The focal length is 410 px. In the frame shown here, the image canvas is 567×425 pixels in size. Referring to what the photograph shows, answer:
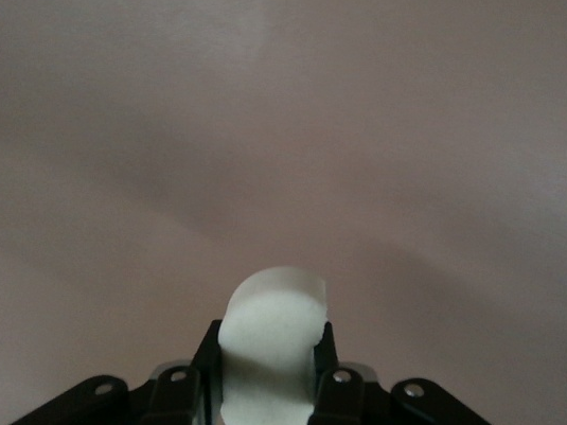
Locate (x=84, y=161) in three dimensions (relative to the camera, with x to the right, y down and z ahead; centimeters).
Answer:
(-16.3, -4.2, 33.9)

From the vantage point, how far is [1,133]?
34.6 cm

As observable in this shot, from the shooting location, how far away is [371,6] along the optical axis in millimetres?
272

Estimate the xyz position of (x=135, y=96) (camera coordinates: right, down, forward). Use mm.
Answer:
(-114, -89, 317)

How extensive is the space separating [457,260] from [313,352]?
205 millimetres

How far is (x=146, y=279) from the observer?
355 mm

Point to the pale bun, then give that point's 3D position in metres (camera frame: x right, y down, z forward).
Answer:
(270,332), at (-0.004, 0.041, 0.141)

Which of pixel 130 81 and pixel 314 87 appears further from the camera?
pixel 130 81

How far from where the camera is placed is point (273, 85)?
0.296 meters

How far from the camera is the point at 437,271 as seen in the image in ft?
1.009

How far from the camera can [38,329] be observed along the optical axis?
38.9 cm

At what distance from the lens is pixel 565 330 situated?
30.1 cm

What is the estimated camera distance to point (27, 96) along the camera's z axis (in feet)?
1.096

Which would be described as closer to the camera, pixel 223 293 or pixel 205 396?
pixel 205 396

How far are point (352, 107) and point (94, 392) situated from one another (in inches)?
9.43

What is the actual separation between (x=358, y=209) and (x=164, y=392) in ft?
0.724

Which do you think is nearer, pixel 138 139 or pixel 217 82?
pixel 217 82

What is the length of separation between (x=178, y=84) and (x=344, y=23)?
0.129 m
